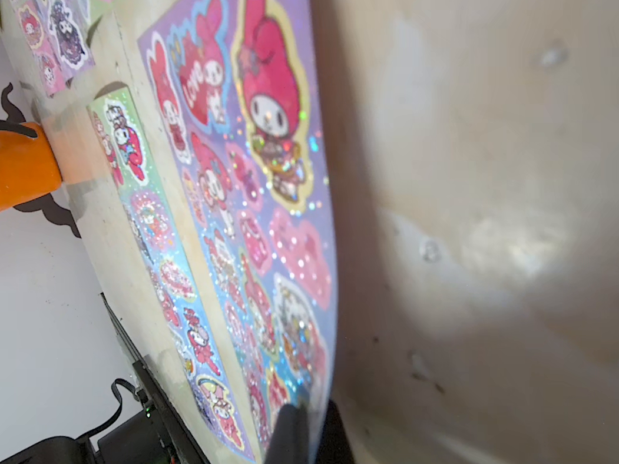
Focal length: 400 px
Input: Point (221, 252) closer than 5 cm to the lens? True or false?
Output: False
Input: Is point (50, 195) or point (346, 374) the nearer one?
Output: Point (346, 374)
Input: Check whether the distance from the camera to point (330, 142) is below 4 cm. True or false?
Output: False
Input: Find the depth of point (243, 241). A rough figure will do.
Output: 11 cm
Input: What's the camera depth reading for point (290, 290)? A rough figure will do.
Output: 9 cm
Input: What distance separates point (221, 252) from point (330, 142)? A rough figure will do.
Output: 7 cm
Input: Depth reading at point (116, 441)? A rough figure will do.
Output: 40 cm
